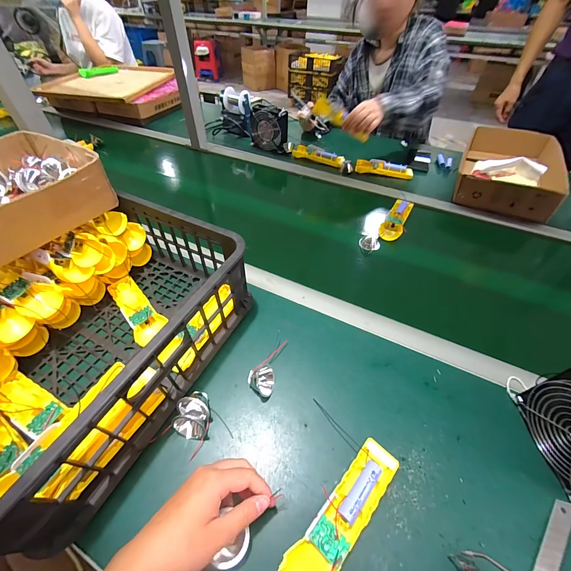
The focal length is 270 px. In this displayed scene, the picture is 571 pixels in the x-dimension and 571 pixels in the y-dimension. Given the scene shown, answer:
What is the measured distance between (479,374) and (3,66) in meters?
0.92

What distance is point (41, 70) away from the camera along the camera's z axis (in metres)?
1.44

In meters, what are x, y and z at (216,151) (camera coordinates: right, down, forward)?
(-0.228, -0.445, 0.913)

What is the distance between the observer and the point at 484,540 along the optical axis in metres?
0.29

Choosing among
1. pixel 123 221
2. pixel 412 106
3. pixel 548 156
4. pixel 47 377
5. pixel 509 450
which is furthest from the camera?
pixel 548 156

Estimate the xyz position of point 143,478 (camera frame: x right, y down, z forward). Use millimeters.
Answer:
(-172, 233, 333)

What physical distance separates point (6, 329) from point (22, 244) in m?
0.12

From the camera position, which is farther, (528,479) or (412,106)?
(412,106)

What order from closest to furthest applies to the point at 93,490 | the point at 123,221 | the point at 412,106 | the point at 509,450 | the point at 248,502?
the point at 248,502, the point at 93,490, the point at 509,450, the point at 123,221, the point at 412,106

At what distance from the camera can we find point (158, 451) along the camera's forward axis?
347mm

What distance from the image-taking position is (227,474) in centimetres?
27.6

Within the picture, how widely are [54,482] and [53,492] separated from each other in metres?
0.01

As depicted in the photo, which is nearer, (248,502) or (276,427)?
(248,502)

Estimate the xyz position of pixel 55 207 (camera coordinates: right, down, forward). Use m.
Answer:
(-0.330, -0.112, 0.394)

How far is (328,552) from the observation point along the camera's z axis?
0.27m

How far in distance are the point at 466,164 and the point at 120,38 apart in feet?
5.68

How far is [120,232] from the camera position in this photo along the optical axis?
49.5cm

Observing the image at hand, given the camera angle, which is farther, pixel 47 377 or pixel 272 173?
pixel 272 173

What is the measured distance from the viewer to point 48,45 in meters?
1.69

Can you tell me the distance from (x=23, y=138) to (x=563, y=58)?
1731mm

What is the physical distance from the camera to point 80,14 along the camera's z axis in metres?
1.29

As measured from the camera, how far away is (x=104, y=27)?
133.5 cm

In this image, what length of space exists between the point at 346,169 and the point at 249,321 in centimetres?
59.2
